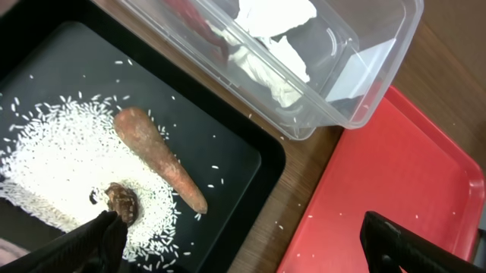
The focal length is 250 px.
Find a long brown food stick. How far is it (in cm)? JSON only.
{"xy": [135, 129], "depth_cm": 21.8}
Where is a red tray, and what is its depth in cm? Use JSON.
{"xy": [400, 174], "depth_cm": 36.3}
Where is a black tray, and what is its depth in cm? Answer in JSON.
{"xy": [64, 42], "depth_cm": 23.2}
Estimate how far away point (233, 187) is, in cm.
27.6
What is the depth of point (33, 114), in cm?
21.9
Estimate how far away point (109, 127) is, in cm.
23.8
